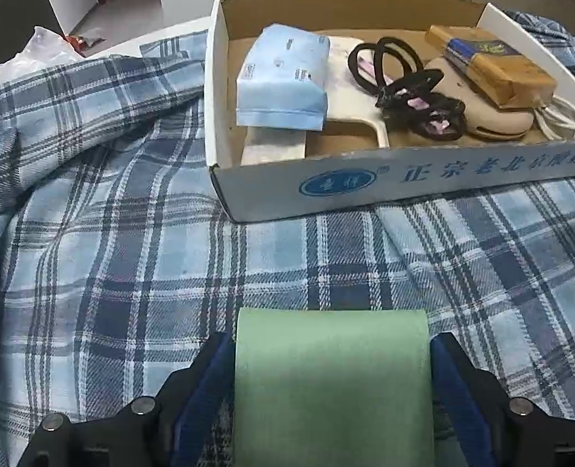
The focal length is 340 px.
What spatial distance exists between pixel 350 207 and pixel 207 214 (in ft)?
0.217

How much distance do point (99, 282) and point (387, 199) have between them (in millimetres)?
140

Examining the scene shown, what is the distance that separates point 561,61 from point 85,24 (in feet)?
12.076

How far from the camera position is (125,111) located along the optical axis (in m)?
0.184

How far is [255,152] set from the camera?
0.528 ft

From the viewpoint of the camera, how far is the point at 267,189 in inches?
5.16

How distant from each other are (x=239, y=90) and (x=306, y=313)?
99 mm

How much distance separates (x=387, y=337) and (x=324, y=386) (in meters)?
0.028

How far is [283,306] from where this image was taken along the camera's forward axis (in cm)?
13.2

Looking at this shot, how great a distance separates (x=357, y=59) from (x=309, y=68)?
7.2cm

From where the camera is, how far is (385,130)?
0.544ft

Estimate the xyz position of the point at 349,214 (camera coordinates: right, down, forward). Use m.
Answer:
(0.027, -0.009, 0.151)

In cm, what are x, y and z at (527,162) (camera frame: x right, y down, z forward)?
(11.9, -3.8, 13.8)

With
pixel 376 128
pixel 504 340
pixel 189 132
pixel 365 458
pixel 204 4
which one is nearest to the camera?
pixel 365 458

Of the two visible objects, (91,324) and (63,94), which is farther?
(63,94)

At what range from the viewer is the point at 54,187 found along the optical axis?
0.166 m

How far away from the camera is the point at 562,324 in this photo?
115mm

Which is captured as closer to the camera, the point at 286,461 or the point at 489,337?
the point at 286,461

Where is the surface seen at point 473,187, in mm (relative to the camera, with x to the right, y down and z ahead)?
(93, -24, 154)

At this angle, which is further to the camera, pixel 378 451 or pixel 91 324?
pixel 91 324

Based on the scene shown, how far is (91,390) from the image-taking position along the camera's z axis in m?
0.111

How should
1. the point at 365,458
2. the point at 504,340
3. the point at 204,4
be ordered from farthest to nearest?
the point at 204,4 > the point at 504,340 > the point at 365,458

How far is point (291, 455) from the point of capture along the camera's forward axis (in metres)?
0.095
